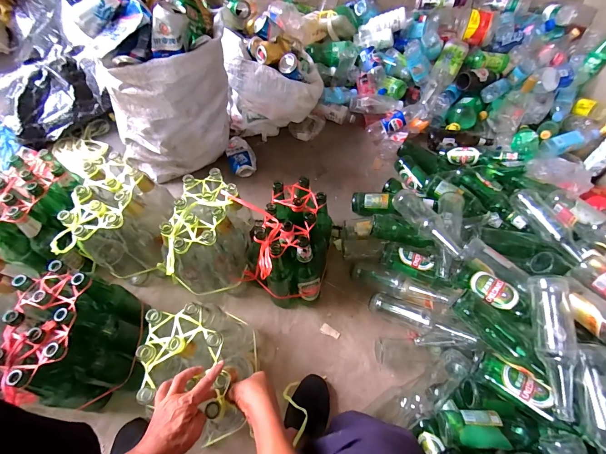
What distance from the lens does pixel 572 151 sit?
1.079 m

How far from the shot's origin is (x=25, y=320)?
1.908 feet

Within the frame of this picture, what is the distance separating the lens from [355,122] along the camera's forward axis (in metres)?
1.184

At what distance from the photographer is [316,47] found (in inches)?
47.96

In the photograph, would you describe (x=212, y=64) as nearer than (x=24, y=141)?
Yes

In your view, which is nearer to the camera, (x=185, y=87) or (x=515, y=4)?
(x=185, y=87)

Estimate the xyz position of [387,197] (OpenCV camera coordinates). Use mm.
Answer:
(254, -90, 947)

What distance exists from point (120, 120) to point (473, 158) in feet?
3.574

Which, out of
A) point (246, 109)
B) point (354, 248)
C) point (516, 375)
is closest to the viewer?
point (516, 375)

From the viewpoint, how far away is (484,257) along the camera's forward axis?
755 millimetres

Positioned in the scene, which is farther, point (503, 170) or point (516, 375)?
point (503, 170)

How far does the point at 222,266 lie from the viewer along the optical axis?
775mm

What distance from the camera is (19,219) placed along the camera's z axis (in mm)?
677

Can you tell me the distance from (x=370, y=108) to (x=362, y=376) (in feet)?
3.099

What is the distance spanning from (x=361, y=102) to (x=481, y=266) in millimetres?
722

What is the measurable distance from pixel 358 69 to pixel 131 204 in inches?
36.80

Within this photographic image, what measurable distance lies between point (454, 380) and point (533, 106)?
1017 millimetres

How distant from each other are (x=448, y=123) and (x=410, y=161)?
297 millimetres

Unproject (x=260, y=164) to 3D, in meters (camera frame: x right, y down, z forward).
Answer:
(-0.146, -0.217, 1.082)

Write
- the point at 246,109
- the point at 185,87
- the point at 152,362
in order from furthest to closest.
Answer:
the point at 246,109
the point at 185,87
the point at 152,362

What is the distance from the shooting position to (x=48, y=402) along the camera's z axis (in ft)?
1.866

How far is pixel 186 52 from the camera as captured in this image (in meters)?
0.671

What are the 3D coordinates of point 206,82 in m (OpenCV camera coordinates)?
(-0.238, -0.354, 0.771)
